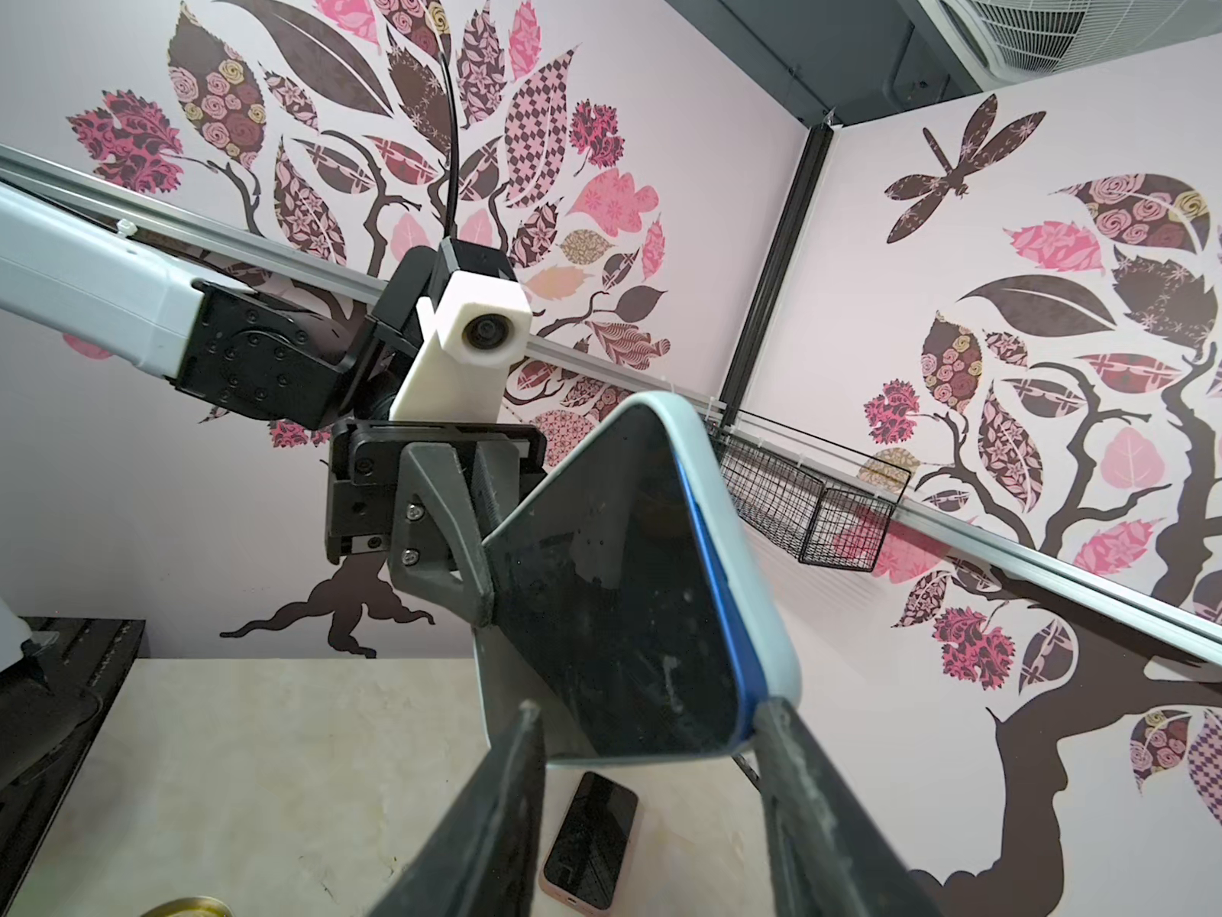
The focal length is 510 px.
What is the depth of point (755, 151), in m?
0.877
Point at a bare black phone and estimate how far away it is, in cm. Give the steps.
Pixel: (592, 837)
Edge pixels: (558, 831), (626, 860)
Apparent size = √((626 - 558)² + (860 - 831)²) = 74 px
Real size ≈ 7.5 cm
Depth = focal length × real size / apparent size = 510 × 7.5 / 74 = 51.7 cm
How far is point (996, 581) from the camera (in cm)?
58.4
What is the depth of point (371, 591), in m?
0.741
